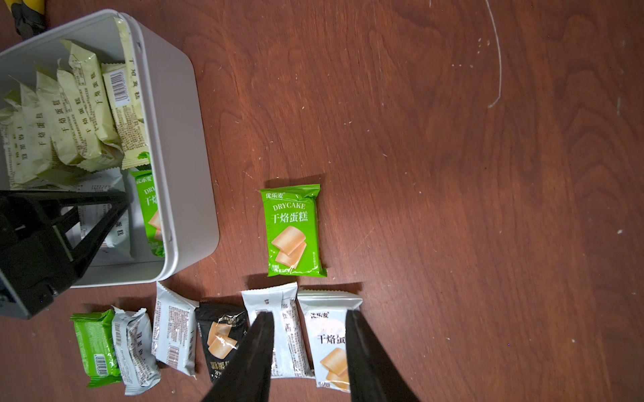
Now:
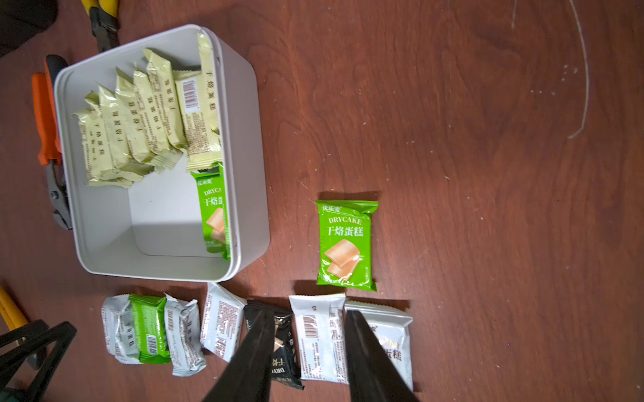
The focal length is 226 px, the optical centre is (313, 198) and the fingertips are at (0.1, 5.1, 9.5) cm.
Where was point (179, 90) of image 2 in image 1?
[107, 83]
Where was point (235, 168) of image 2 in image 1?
[166, 158]
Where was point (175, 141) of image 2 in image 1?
[103, 136]
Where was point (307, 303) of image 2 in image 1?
[259, 297]
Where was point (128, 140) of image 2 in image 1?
[53, 142]
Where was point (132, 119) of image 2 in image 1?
[58, 118]
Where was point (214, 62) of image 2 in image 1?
[133, 48]
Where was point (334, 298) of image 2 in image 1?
[287, 289]
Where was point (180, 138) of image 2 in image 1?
[110, 133]
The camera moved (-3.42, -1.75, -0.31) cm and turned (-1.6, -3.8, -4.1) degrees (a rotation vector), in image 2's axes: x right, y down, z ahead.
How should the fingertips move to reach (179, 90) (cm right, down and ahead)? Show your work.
In image 1: (107, 83)
Lens distortion: small
Without the rotation = (107, 83) rotated by (1.6, 3.8, 4.1) degrees = (139, 68)
Disparity in x = 139 - 179 = -40 px
Pixels from centre = 139 - 313 = -174 px
Depth = (focal length * move right - pixels from centre * move ahead) / disparity = (226 * (-3.42) - (-174) * (-0.31)) / (-40) = (-772.92 - 53.94) / (-40) = -826.86 / (-40) = 20.7 cm
Right of the camera ~ -12.3 cm
Down from the camera ~ -9.3 cm
From the fingertips = (right, down, depth) - fingertips = (-12.3, -9.3, 20.7) - (0.1, 5.1, 9.5) = (-12.4, -14.4, 11.2) cm
Between the fingers? no
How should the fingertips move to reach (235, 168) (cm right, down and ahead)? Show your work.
In image 1: (166, 158)
Lens distortion: small
Without the rotation = (166, 158) rotated by (1.6, 3.8, 4.1) degrees = (189, 144)
Disparity in x = 189 - 235 = -46 px
Pixels from centre = 189 - 313 = -124 px
Depth = (focal length * move right - pixels from centre * move ahead) / disparity = (226 * (-3.42) - (-124) * (-0.31)) / (-46) = (-772.92 - 38.44) / (-46) = -811.36 / (-46) = 17.6 cm
Right of the camera = (x - centre x) * depth / focal length = (235 - 313) * 17.6 / 226 = -6.1 cm
Down from the camera = (y - centre y) * depth / focal length = (168 - 198) * 17.6 / 226 = -2.3 cm
From the fingertips = (right, down, depth) - fingertips = (-6.1, -2.3, 17.6) - (0.1, 5.1, 9.5) = (-6.2, -7.4, 8.1) cm
Between the fingers? no
